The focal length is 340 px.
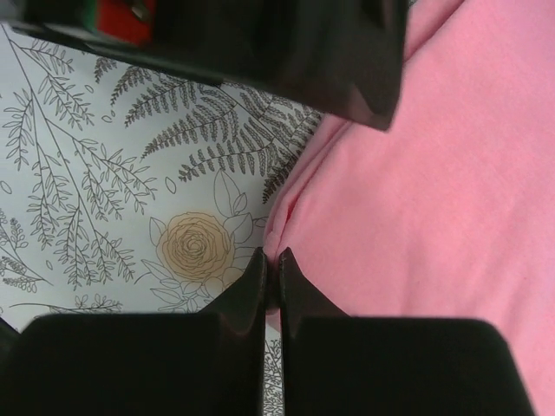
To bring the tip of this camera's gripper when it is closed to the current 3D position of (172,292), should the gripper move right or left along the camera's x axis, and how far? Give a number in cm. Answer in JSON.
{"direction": "left", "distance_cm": 5.8}

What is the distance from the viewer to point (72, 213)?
7.19 inches

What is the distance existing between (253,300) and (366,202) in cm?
9.5

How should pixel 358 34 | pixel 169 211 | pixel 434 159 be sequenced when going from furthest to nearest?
1. pixel 169 211
2. pixel 434 159
3. pixel 358 34

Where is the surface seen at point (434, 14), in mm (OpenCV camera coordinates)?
(71, -90, 153)

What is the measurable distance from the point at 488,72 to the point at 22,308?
0.27m

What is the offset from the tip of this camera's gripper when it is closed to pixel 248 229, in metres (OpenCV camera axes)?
(-0.014, -0.010, 0.033)

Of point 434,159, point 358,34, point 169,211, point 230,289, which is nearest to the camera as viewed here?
point 358,34

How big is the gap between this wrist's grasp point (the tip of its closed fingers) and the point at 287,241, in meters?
0.01

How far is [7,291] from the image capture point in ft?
0.63

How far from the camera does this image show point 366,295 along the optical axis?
0.17m

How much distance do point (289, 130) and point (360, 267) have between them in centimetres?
7.7

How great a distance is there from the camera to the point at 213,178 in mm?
177

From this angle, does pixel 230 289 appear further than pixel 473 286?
No

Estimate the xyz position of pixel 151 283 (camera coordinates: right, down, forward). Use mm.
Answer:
(-70, 40, 189)

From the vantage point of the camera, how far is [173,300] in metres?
0.19

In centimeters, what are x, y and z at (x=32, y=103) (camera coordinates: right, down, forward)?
(-12.6, -5.5, 17.3)

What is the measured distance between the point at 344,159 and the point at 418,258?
0.201ft

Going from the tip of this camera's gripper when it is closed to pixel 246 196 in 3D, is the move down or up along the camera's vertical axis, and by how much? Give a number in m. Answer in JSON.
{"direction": "up", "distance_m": 0.027}

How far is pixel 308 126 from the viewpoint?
0.562 feet

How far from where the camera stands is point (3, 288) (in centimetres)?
19.2

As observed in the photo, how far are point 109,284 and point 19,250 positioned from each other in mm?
53

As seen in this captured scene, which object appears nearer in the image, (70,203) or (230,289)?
(230,289)

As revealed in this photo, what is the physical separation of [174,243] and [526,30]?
196 mm

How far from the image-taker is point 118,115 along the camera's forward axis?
17.3 cm

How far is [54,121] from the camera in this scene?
17.4 cm

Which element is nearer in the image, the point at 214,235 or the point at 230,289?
the point at 230,289
